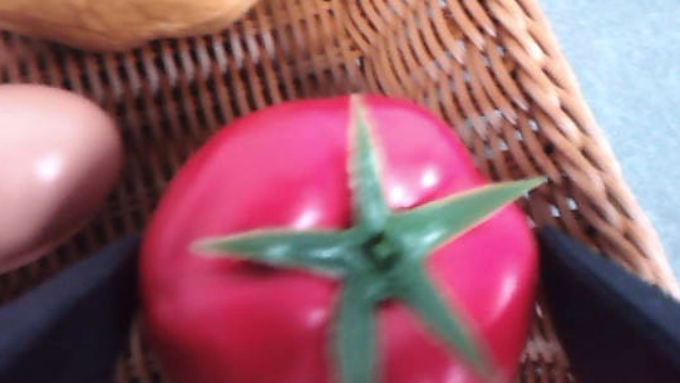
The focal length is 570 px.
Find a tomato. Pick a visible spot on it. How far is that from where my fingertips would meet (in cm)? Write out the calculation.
Where the fingertips would meet: pixel (347, 245), depth: about 12.3 cm
Tomato: pixel (335, 264), depth: about 9.5 cm
Ahead = object depth - fingertip depth = 9.5 - 12.3 = -2.8 cm
Right of the fingertips: about -0.2 cm
Down from the fingertips: about -0.4 cm
Total distance = sqrt(ahead^2 + right^2 + down^2) = sqrt((-2.8)^2 + (-0.2)^2 + (-0.4)^2) = 2.8 cm
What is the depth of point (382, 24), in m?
0.178
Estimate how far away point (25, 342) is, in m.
0.083
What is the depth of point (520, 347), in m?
0.107
